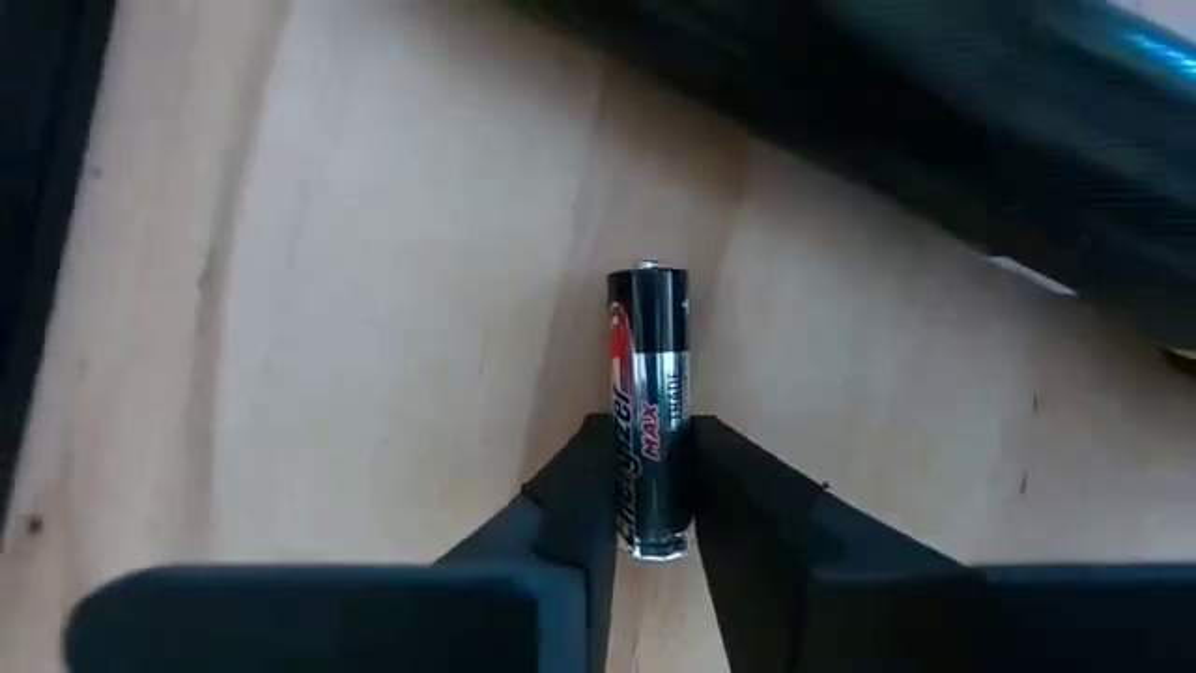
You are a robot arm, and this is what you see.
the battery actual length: 5.0 cm
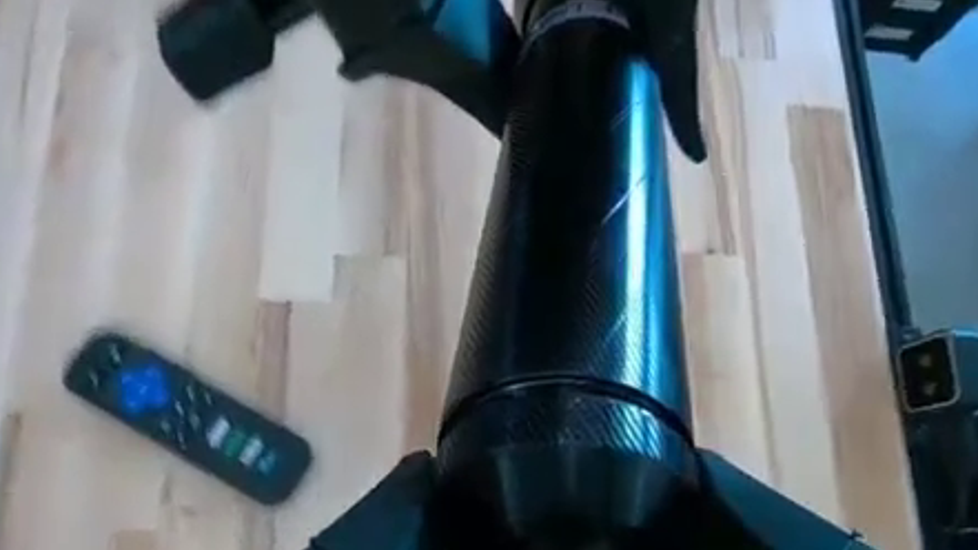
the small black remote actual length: 14.0 cm
